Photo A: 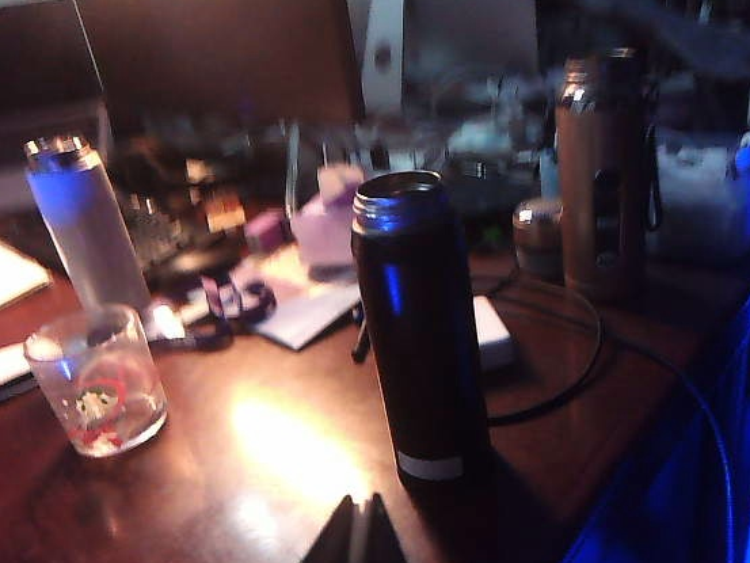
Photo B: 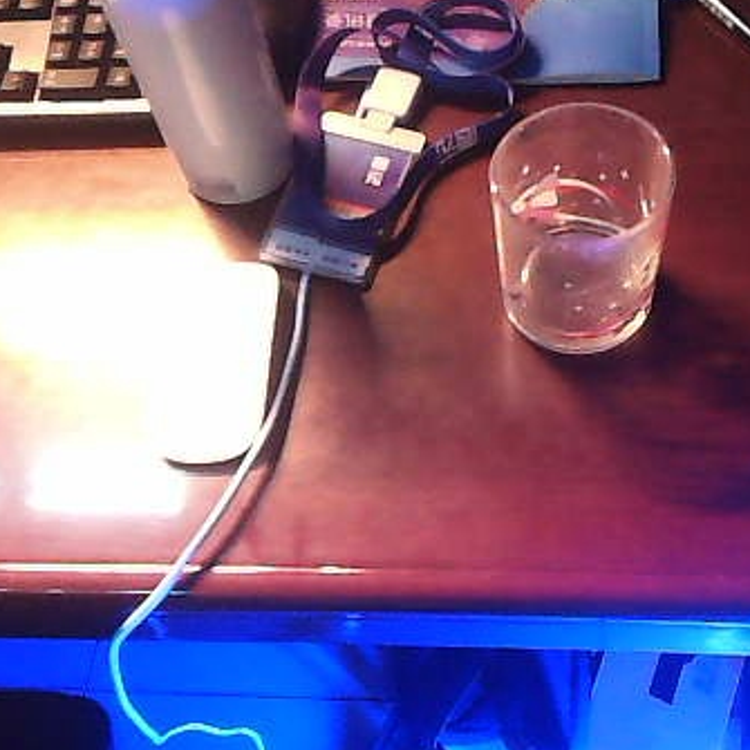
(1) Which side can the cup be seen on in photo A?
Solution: Left.
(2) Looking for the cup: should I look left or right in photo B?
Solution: Right.
